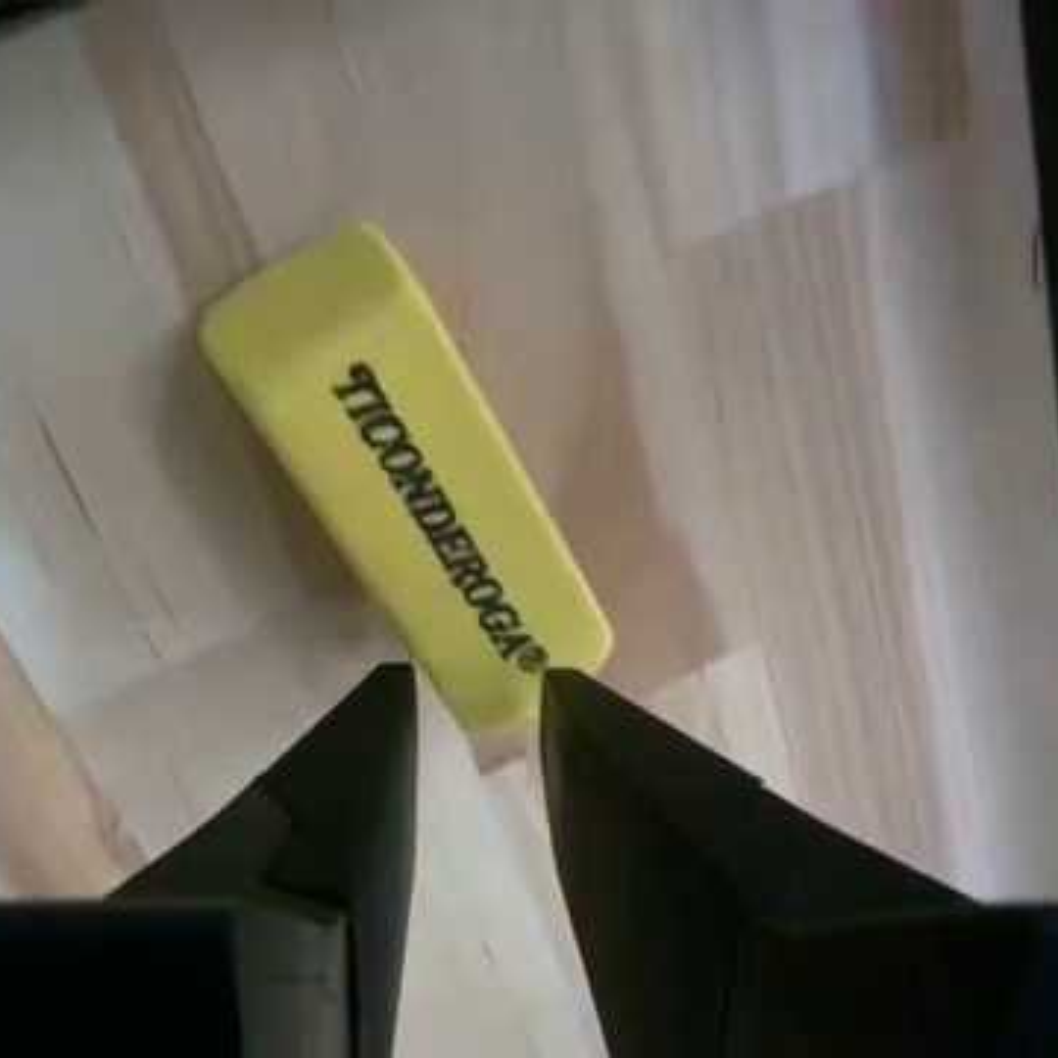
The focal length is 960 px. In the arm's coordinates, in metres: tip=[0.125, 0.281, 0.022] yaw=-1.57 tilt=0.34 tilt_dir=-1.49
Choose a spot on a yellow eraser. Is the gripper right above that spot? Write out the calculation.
Yellow eraser: at (407, 480)
Spot straight below the gripper: (481, 702)
Error right in the picture ≈ -0.009 m
Error up in the picture ≈ 0.027 m
Picture right, in the arm's axes = (cos(yaw), sin(yaw)) = (cos(-1.57), sin(-1.57)) = (0.001, -1.000)
Picture up, in the arm's axes = (-sin(yaw), cos(yaw)) = (1.000, 0.001)
Move = error right × picture right + error up × picture up = -0.009 × (0.001, -1.000) + 0.027 × (1.000, 0.001) = (0.027, 0.009) m
New position = tip + move = (0.125, 0.281) + (0.027, 0.009) = (0.152, 0.290) m
Distance to move = √(0.027² + 0.009²) = 0.028 m
Lined up (within 0.02 m)? 0.028 ≥ 0.02, so no
